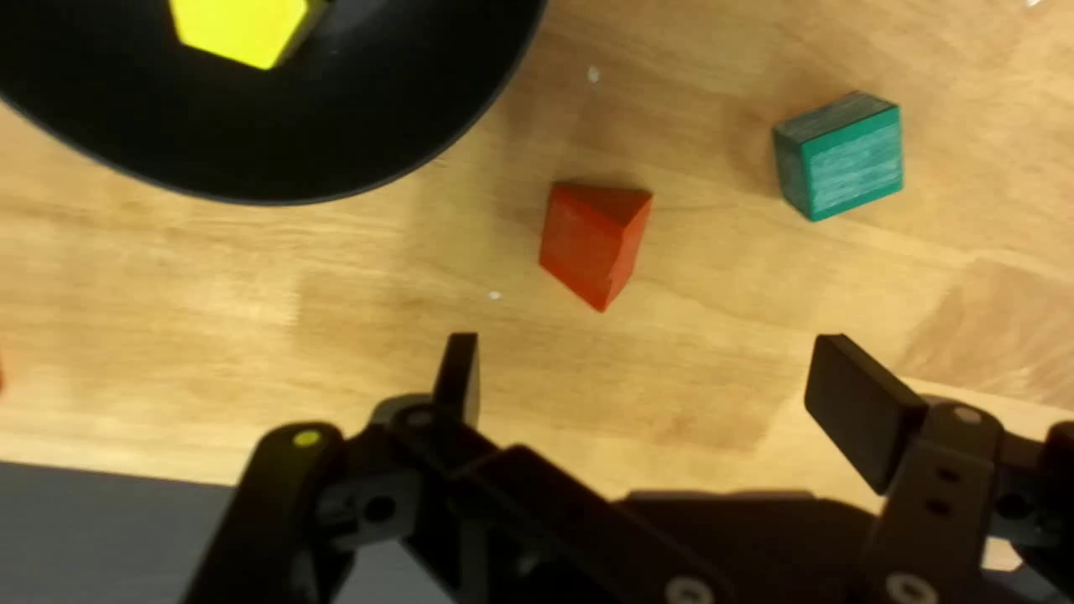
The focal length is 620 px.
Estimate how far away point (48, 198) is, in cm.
24.6
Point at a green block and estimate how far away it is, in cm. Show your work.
Pixel: (851, 159)
Endpoints: (824, 106), (861, 205)
Span in pixels = √((861 − 824)² + (205 − 106)²) = 106 px
Real span ≈ 4.4 cm
Distance = focal length × real span ÷ span in pixels = 620 × 4.4 ÷ 106 = 25.7 cm
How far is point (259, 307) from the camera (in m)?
0.282
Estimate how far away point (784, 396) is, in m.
0.350
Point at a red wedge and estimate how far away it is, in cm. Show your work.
Pixel: (580, 238)
Endpoints: (578, 295), (603, 187)
Span in pixels = √((603 − 578)² + (295 − 187)²) = 111 px
Real span ≈ 4.8 cm
Distance = focal length × real span ÷ span in pixels = 620 × 4.8 ÷ 111 = 26.8 cm
